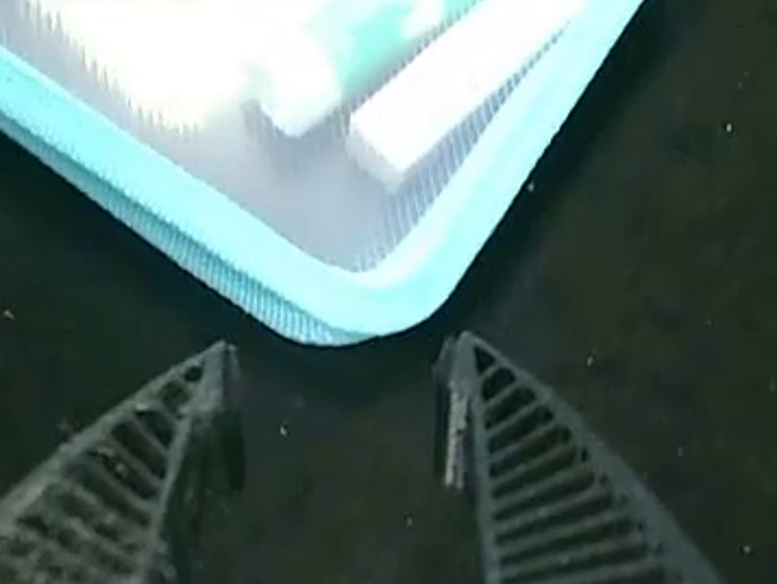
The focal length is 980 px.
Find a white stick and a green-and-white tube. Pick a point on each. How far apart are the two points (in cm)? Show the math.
White stick: at (466, 70), depth: about 22.9 cm
Green-and-white tube: at (388, 16), depth: about 23.3 cm
Difference in the image plane: about 2.3 cm
Depth difference = 23.3 - 22.9 = 0.4 cm
Straight-line distance = sqrt(difference in the image plane^2 + depth difference^2) = sqrt(2.3^2 + 0.4^2) = 2.3 cm
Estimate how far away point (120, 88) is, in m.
0.225
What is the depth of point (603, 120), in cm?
22.9
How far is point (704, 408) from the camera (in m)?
0.209
